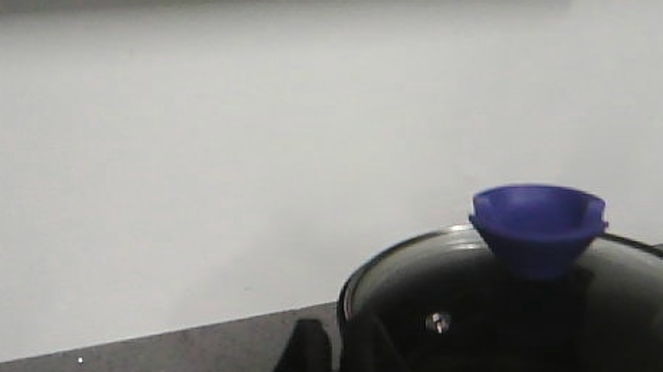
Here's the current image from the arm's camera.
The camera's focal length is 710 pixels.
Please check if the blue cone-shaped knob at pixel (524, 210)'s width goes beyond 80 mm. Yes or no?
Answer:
no
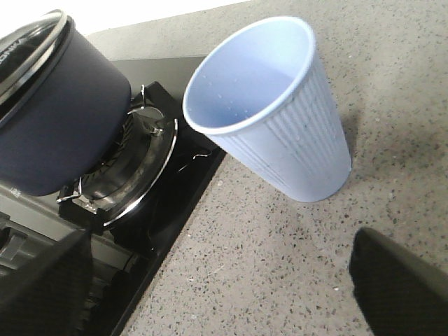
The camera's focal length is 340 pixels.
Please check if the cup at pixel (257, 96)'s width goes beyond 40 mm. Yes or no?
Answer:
yes
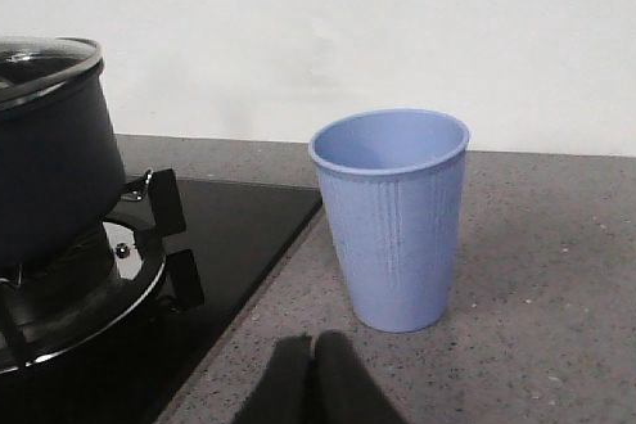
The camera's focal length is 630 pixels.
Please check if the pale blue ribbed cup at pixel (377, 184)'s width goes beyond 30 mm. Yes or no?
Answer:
yes
